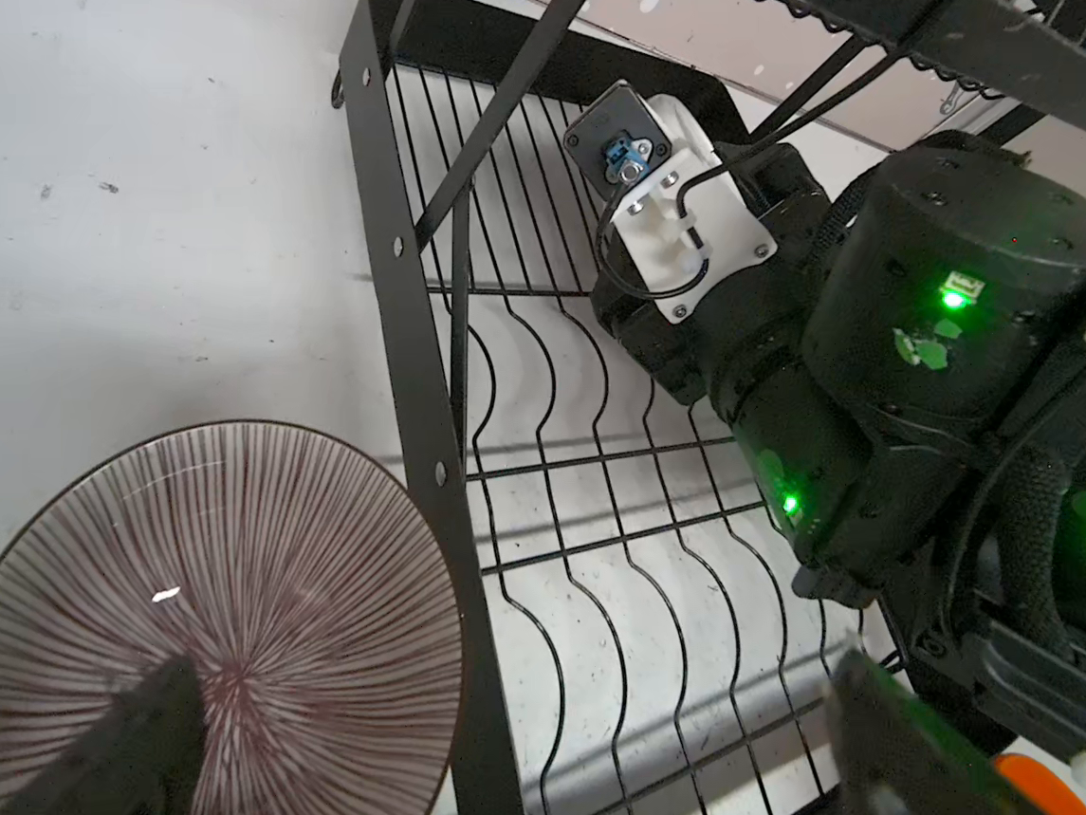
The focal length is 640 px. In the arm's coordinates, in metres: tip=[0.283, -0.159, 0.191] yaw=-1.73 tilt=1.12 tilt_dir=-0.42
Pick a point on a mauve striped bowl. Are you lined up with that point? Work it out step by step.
Mauve striped bowl: at (241, 548)
Going straight down, the gripper lands at: (303, 732)
Error right in the image ≈ -0.028 m
Error up in the image ≈ 0.045 m
Image right, in the arm's axes = (cos(yaw), sin(yaw)) = (cos(-1.73), sin(-1.73)) = (-0.159, -0.987)
Image up, in the arm's axes = (-sin(yaw), cos(yaw)) = (0.987, -0.159)
Move = error right * image right + error up * image up = -0.028 * (-0.159, -0.987) + 0.045 * (0.987, -0.159) = (0.049, 0.020) m
Target = tip + move = (0.283, -0.159) + (0.049, 0.020) = (0.332, -0.139) m
Length of the move = sqrt(0.049^2 + 0.020^2) = 0.053 m
Lined up (within 0.02 m)? 0.053 >= 0.02, so no
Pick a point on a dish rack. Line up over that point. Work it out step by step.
Dish rack: at (645, 773)
Going straight down, the gripper lands at: (303, 732)
Error right in the image ≈ 0.156 m
Error up in the image ≈ -0.009 m
Image right, in the arm's axes = (cos(yaw), sin(yaw)) = (cos(-1.73), sin(-1.73)) = (-0.159, -0.987)
Image up, in the arm's axes = (-sin(yaw), cos(yaw)) = (0.987, -0.159)
Move = error right * image right + error up * image up = 0.156 * (-0.159, -0.987) + (-0.009) * (0.987, -0.159) = (-0.034, -0.153) m
Target = tip + move = (0.283, -0.159) + (-0.034, -0.153) = (0.249, -0.312) m
Length of the move = sqrt((-0.034)^2 + (-0.153)^2) = 0.157 m
Already lined up (within 0.02 m)? 0.157 >= 0.02, so no
